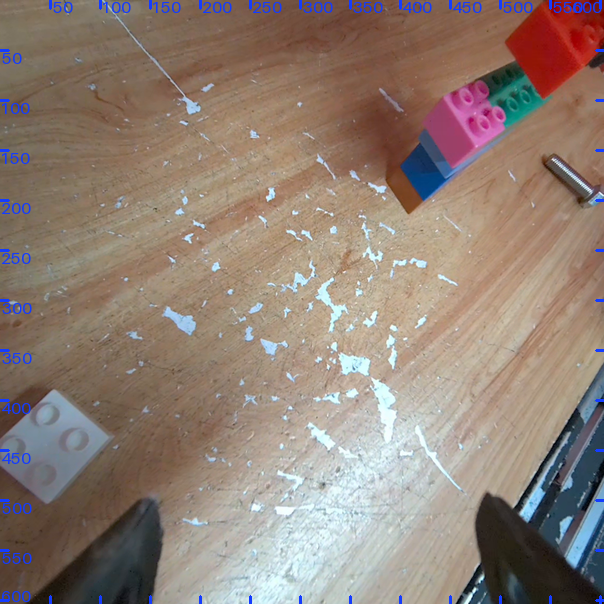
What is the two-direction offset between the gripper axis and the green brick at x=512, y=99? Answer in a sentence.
Move 11.5 centimetres to the right and 9.6 centimetres up.
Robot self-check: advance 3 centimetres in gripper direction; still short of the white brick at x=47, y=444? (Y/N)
Y.
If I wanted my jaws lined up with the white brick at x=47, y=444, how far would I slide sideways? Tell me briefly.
Maybe 11.5 centimetres to the left.
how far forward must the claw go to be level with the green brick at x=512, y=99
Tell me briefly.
17.7 centimetres.
